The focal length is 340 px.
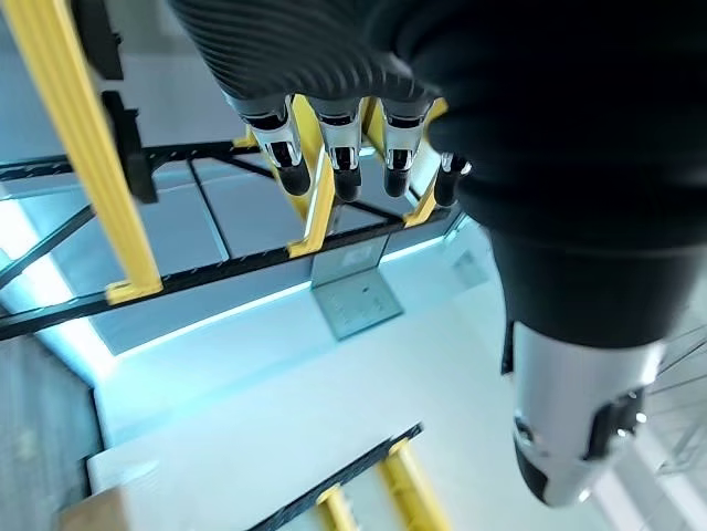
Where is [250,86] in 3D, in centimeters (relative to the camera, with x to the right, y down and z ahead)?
(-2.8, -5.0, 8.8)

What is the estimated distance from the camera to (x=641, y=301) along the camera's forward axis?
0.206 ft

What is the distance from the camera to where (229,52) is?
0.077 metres

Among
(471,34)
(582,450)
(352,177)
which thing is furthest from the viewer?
(352,177)

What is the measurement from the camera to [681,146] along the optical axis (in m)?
0.046

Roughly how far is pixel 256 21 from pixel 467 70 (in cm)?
4.3

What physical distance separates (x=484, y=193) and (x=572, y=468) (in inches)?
3.81

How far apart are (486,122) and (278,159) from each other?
12.8cm

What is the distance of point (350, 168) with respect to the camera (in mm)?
186

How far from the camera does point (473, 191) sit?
67mm

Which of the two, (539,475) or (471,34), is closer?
(471,34)

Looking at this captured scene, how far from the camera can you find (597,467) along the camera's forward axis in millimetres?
106

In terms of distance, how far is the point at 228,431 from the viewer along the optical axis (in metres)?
1.264

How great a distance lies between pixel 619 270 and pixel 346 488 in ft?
4.544

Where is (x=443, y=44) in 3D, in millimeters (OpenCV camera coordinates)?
(13, -38, 54)

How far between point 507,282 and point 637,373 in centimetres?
4.0

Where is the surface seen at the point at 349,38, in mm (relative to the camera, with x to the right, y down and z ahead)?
(-2, -51, 72)

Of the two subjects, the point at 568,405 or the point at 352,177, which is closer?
the point at 568,405

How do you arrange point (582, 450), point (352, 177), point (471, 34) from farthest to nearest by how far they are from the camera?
point (352, 177)
point (582, 450)
point (471, 34)

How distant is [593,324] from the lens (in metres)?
0.069

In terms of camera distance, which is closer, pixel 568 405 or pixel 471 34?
pixel 471 34

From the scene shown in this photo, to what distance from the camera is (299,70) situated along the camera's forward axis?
3.21 inches
